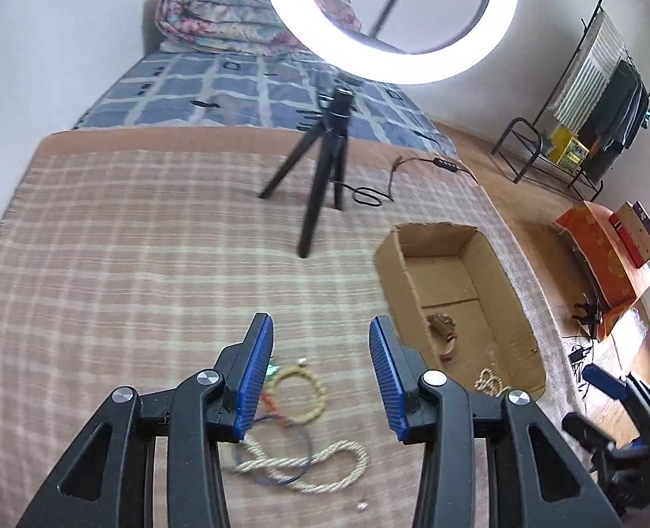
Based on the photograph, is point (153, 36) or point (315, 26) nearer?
point (315, 26)

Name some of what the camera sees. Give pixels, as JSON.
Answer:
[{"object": "yellow bead bracelet", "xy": [300, 393]}, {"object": "dark hair tie", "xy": [280, 452]}, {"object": "cream pearl strand", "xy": [318, 468]}]

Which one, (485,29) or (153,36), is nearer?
(485,29)

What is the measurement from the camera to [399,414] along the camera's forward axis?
7.3cm

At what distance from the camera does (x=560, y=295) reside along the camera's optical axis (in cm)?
104.7

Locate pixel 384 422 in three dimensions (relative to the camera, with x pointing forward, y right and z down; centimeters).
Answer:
(26.8, 6.2, 16.5)

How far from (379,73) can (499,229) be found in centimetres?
44.8

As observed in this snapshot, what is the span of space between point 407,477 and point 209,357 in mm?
240

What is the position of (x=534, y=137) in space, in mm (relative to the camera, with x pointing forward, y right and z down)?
(1600, 1564, -910)

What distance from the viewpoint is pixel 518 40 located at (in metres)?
1.177

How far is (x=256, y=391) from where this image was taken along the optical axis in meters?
0.084

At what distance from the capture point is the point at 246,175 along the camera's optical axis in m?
0.422

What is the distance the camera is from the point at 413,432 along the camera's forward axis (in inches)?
2.66

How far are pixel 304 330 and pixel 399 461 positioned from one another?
178 millimetres

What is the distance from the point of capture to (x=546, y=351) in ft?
1.253

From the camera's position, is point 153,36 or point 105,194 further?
point 153,36

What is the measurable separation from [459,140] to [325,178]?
1.784 meters

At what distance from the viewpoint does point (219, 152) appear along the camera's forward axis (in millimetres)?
434
